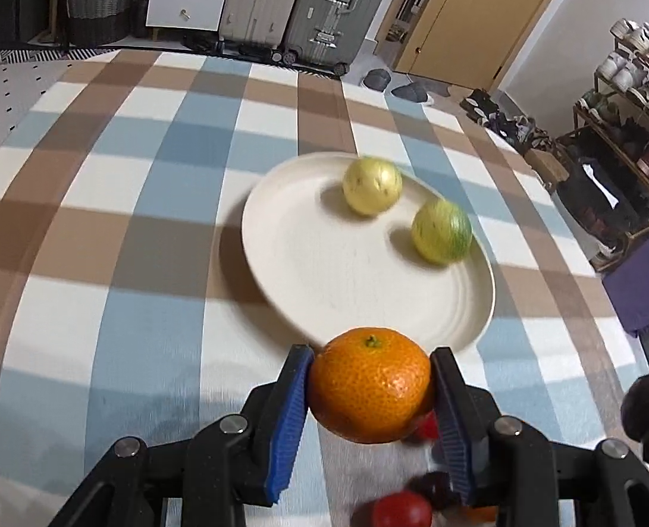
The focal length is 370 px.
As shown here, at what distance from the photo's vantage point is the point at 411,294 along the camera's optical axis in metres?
0.273

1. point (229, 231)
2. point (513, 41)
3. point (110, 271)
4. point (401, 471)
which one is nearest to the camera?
point (401, 471)

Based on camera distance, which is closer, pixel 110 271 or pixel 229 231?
pixel 110 271

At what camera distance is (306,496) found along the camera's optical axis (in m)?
0.167

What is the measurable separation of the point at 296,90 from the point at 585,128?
5.676 ft

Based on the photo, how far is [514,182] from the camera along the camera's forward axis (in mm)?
467

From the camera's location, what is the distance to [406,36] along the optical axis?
67.59 inches

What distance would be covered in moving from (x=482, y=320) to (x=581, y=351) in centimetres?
15.5

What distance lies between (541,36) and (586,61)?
0.468 m

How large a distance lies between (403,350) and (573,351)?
0.290 meters

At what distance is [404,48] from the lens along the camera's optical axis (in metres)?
1.756

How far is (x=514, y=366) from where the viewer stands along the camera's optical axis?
0.852 ft

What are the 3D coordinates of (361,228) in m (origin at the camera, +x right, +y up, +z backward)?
(0.030, 0.029, -0.298)

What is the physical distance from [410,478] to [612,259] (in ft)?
5.063

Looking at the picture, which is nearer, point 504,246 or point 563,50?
point 504,246

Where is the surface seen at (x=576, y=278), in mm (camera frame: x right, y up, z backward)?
(306, -19, -371)

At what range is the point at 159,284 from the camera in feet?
0.720

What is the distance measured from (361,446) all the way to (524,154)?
170.5 centimetres

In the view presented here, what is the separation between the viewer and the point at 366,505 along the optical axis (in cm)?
17.0

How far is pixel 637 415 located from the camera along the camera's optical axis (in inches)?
3.32

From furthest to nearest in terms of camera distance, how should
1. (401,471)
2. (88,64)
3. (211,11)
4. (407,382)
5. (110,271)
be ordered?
(211,11)
(88,64)
(110,271)
(401,471)
(407,382)

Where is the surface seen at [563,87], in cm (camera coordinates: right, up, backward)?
(142.4, 109.2, -169.9)

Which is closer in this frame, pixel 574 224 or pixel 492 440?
pixel 492 440
